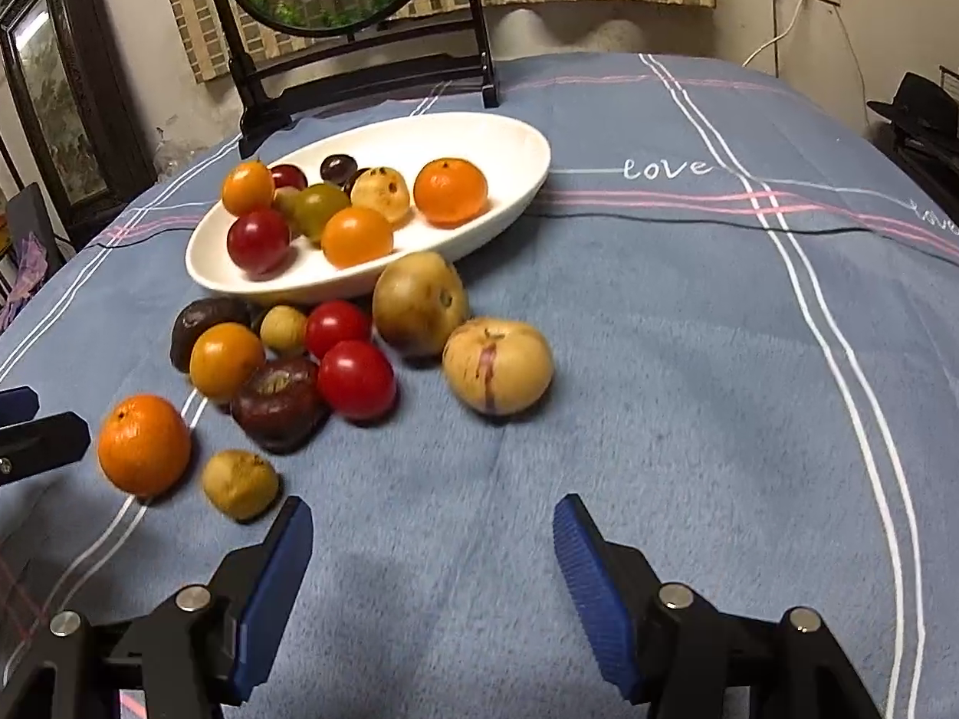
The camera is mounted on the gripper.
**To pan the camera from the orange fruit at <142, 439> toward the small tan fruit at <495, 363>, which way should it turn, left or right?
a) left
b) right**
b

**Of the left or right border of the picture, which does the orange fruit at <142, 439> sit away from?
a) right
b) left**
a

